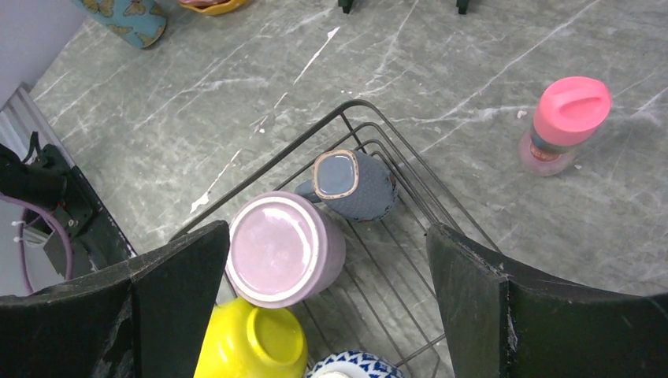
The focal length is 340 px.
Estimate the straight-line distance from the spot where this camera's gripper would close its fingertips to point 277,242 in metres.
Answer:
0.16

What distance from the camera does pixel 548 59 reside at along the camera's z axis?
1.193 ft

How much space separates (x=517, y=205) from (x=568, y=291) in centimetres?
30.3

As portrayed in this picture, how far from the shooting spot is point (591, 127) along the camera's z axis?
227 millimetres

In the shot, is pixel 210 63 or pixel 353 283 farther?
pixel 210 63

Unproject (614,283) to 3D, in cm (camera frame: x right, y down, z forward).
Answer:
(24.5, 8.6, 30.3)

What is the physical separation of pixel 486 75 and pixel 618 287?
24.4 cm

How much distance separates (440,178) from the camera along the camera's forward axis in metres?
0.37

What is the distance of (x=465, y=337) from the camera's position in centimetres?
10.3

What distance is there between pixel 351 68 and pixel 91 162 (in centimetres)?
46.6

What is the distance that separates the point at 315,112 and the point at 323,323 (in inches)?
10.16

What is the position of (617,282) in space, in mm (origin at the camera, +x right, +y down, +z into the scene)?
(248, 85, 301)

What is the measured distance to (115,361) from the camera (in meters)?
0.08

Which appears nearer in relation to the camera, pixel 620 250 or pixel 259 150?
pixel 620 250

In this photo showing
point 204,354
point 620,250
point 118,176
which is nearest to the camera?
point 204,354

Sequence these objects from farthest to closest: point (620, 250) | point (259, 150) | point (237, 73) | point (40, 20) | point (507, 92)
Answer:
point (40, 20)
point (237, 73)
point (259, 150)
point (507, 92)
point (620, 250)

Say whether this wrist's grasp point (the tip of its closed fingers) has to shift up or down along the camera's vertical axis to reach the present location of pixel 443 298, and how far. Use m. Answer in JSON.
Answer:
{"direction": "down", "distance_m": 0.022}

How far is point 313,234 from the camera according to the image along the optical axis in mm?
288

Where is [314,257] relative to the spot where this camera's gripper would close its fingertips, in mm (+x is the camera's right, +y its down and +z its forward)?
(-15, 40, 134)

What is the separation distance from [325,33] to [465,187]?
281 mm

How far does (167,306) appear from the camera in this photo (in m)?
0.10

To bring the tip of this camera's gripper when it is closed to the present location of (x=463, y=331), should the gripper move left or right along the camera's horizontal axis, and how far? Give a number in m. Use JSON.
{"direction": "right", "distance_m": 0.044}

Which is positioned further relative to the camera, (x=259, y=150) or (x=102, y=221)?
(x=102, y=221)

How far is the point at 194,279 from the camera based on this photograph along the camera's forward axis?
115mm

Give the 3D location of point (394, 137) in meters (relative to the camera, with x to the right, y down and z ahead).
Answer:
(0.064, -0.059, 0.403)

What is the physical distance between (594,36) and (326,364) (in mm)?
423

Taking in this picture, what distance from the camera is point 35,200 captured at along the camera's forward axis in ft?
1.71
